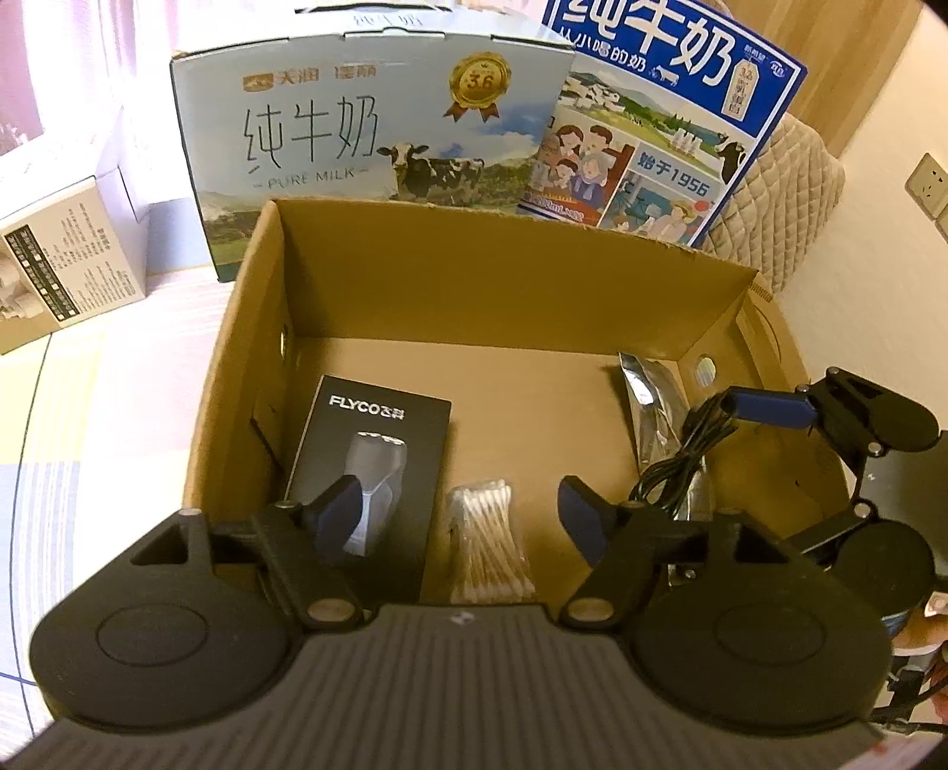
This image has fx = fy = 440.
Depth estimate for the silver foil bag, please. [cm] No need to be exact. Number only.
29
